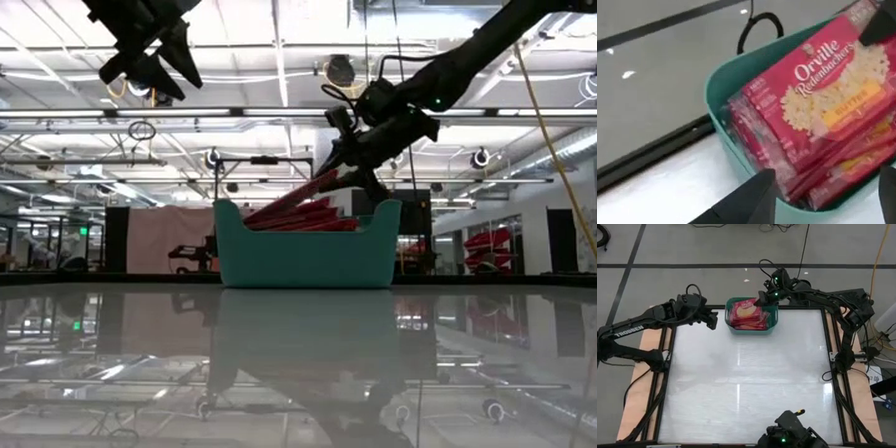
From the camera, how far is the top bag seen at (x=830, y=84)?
~31.1 cm.
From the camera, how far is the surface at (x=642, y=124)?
~138.3 cm.
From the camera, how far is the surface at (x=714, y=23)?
~175.4 cm.
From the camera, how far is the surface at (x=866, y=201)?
~37.3 cm.
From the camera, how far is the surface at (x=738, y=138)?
~33.1 cm.
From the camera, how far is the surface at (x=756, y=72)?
~36.0 cm.
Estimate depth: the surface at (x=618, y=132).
~136.1 cm.
